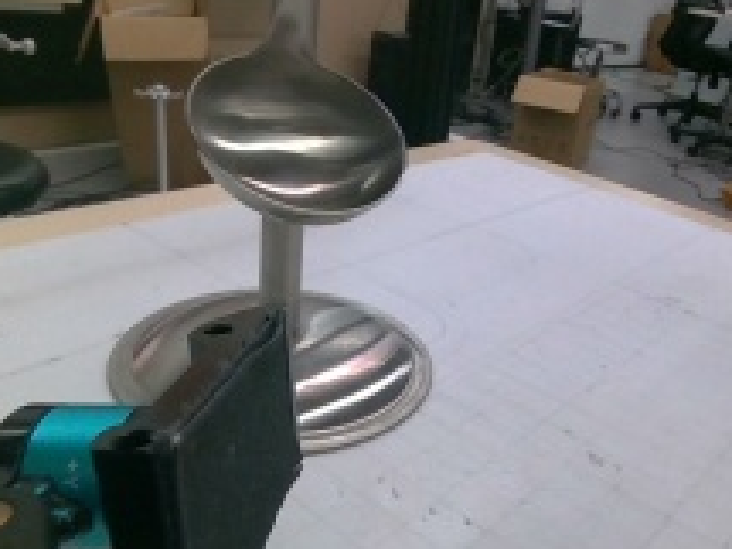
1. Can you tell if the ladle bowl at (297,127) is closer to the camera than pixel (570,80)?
Yep.
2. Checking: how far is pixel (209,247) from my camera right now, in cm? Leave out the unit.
48.5
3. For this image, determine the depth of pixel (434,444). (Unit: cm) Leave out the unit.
31.3
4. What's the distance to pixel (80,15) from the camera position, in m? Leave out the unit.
2.458
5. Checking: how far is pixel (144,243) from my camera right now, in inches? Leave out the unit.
19.1
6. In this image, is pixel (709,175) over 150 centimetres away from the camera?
Yep.
